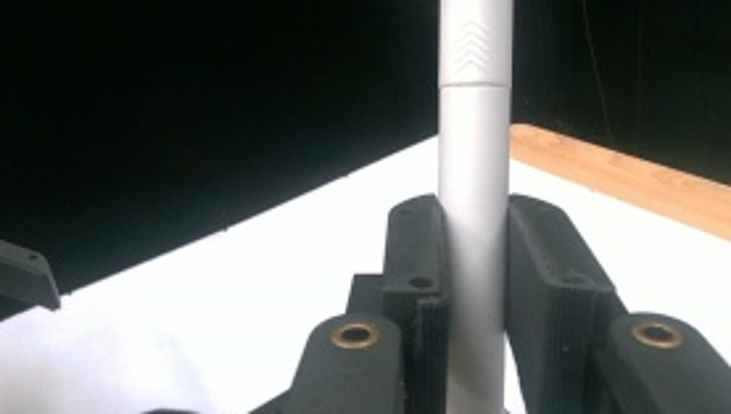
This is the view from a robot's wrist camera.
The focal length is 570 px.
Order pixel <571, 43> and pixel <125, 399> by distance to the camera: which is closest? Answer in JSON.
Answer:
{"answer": "pixel <125, 399>"}
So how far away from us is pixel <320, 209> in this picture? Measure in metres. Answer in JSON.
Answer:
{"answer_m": 0.51}
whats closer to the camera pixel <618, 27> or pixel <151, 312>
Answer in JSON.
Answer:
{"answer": "pixel <151, 312>"}
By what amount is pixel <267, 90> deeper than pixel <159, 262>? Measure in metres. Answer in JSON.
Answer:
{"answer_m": 0.47}
